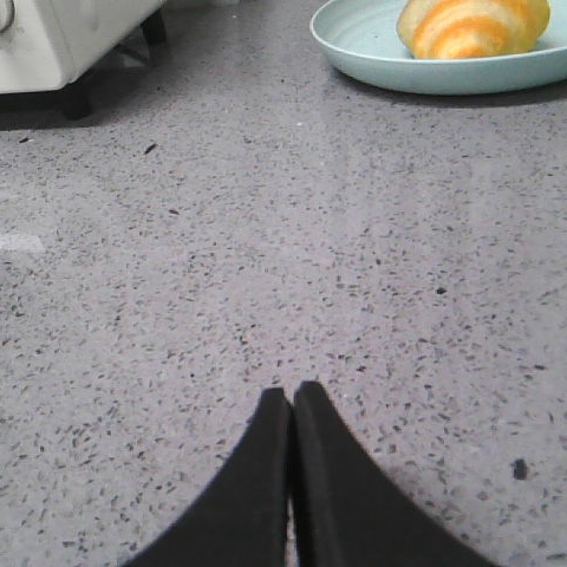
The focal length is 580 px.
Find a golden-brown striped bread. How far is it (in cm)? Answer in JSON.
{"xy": [475, 26], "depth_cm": 30.3}
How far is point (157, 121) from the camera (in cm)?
35.2
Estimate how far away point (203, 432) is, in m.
0.167
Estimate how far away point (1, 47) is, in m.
0.324
